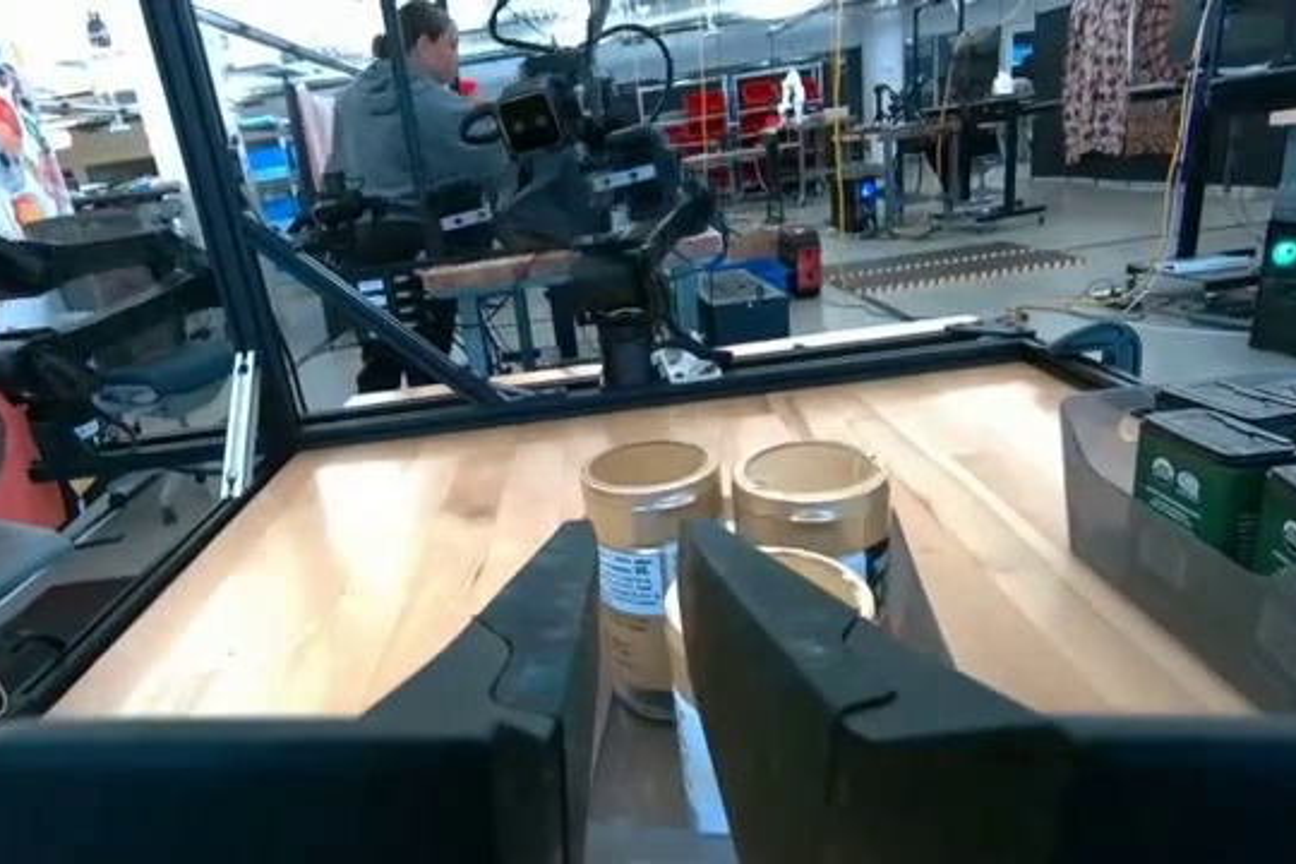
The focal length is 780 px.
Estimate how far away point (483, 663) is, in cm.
6.5
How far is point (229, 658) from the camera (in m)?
0.441
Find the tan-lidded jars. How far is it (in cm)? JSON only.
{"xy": [644, 565], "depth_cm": 31.9}
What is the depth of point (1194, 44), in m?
3.172
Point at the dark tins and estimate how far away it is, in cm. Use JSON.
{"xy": [1203, 481], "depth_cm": 33.5}
